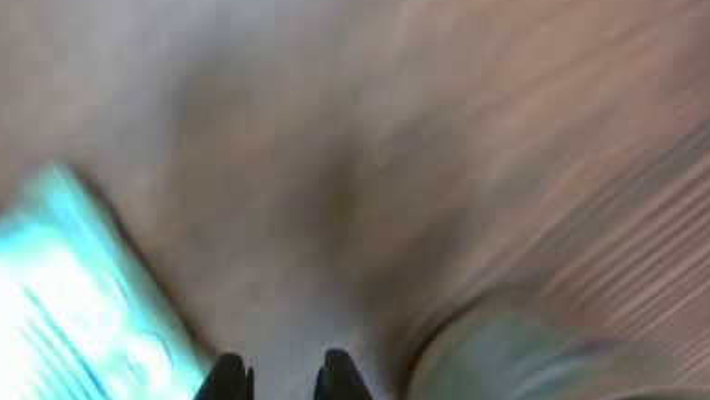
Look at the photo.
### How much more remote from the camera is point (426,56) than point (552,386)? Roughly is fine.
3 centimeters

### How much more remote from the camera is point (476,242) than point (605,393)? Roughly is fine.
5 centimeters

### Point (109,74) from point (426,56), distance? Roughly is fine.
9 centimeters

